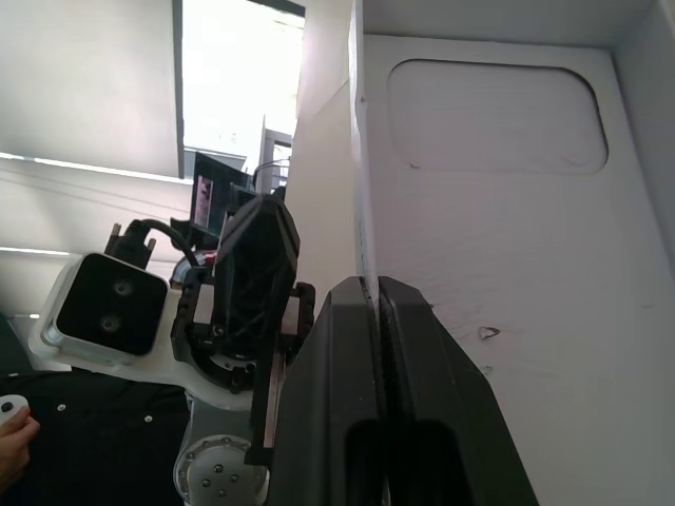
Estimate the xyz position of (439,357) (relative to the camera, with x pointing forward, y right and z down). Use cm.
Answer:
(6.6, 1.7, 1.7)

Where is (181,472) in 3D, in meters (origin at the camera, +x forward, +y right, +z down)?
(0.236, -0.086, 0.126)

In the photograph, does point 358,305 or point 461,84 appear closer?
point 358,305

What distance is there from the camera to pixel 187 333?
0.19 m

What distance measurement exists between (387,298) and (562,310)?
0.09 metres

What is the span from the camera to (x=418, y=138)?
15.9cm

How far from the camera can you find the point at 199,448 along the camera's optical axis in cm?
23.2

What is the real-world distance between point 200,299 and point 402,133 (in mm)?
114

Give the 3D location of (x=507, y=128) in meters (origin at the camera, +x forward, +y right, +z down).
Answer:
(0.165, 0.070, -0.050)

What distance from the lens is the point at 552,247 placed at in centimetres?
14.9

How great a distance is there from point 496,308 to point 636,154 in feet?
0.31

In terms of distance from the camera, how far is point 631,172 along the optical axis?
0.16 m

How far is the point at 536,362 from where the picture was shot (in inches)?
5.24

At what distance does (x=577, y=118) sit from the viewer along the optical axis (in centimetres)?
17.0

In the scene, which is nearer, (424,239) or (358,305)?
(358,305)

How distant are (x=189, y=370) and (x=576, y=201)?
0.18m

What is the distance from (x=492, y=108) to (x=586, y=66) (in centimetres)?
4.9

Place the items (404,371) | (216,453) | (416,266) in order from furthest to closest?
(216,453) > (416,266) > (404,371)

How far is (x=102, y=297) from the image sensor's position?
0.17m

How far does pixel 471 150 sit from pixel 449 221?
34 mm

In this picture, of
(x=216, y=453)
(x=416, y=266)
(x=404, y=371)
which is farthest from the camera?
(x=216, y=453)

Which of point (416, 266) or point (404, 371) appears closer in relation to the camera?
point (404, 371)

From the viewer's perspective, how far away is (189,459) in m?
0.23
